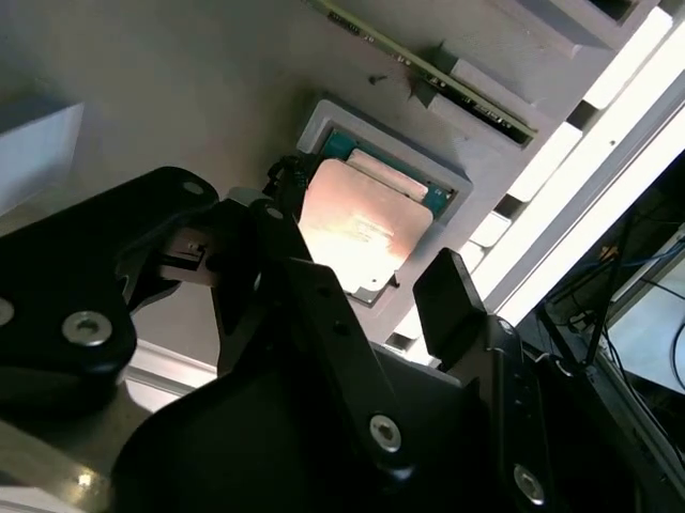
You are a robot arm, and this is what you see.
Between pixel x=667, y=393 and pixel x=651, y=37, the one more in the foreground is pixel x=651, y=37.
Of pixel x=315, y=286 and pixel x=669, y=110, the one farther from the camera is pixel x=669, y=110.
Comparing pixel x=504, y=425 and pixel x=289, y=66, the smaller distance from the camera belongs to pixel x=504, y=425.
The camera is separated from pixel x=208, y=179 by 15.1 centimeters.
